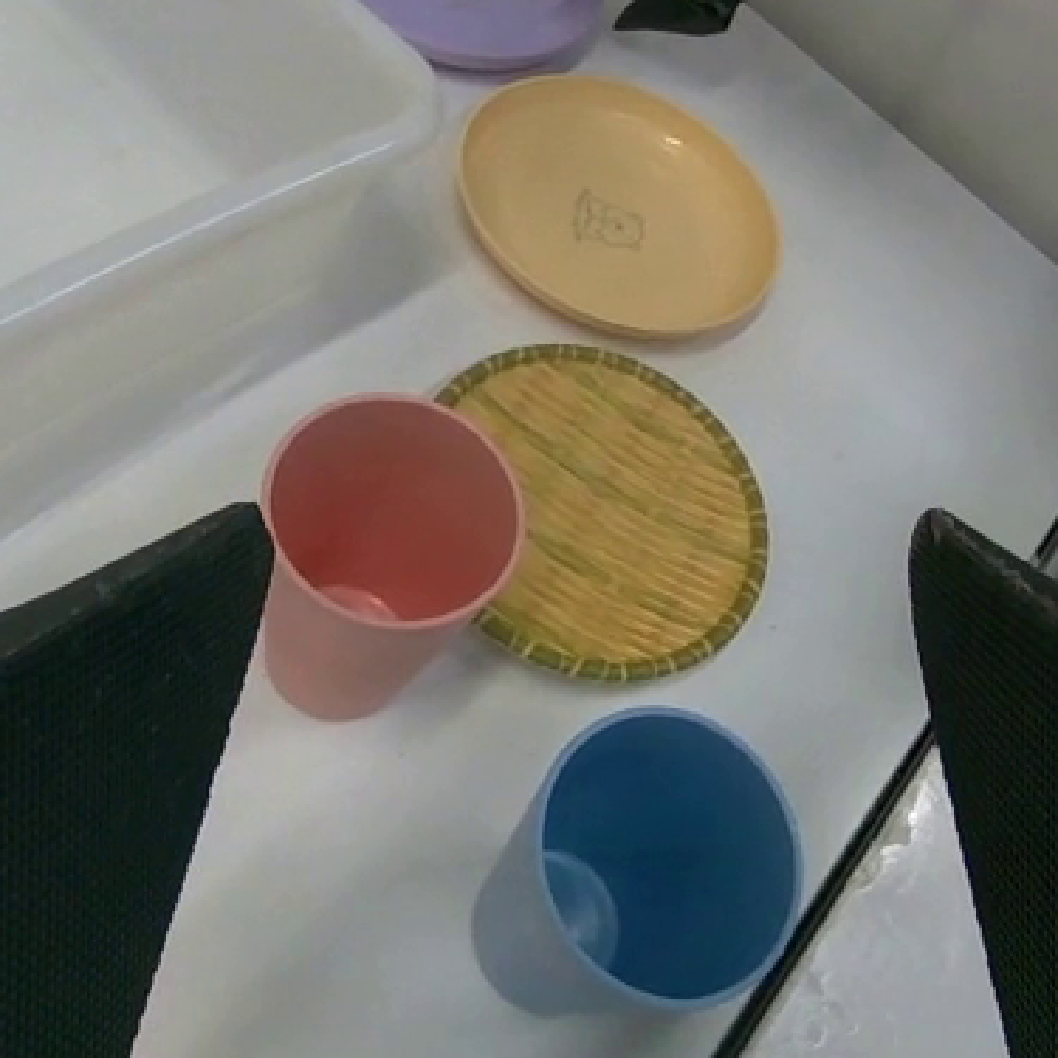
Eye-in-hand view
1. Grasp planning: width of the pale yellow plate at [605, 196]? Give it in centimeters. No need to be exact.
Approx. 20 cm
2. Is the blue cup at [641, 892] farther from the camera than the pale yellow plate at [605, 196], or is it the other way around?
The pale yellow plate
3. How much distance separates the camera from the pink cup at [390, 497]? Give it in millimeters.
Approx. 417 mm
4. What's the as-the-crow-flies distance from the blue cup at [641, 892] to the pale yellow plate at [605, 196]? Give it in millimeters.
Approx. 398 mm
